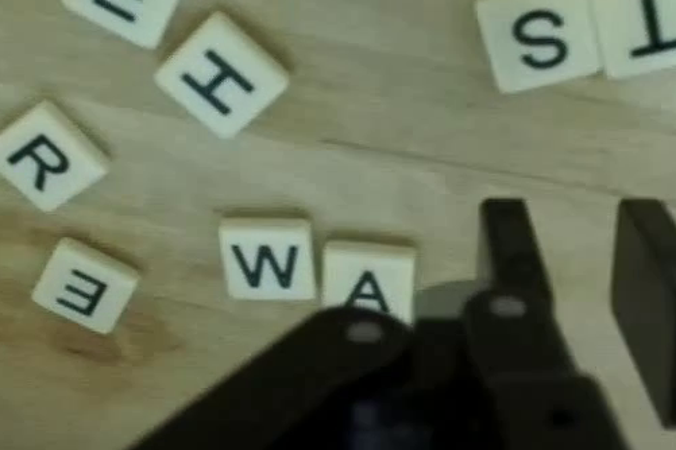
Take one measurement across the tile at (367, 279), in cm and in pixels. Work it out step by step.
Real size ≈ 1.9 cm
Edges: (322, 275), (415, 284)
Size in the image = √((415 - 322)² + (284 - 275)²) = 93 px
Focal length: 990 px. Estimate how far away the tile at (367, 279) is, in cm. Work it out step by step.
Depth = focal length · real size / size in the image = 990 · 1.9 / 93 = 20.2 cm
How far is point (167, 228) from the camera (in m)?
0.21
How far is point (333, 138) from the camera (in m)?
0.19
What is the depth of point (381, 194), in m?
0.20
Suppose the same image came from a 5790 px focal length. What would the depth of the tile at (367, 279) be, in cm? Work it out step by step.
Depth = focal length · real size / size in the image = 5790 · 1.9 / 93 = 118.3 cm
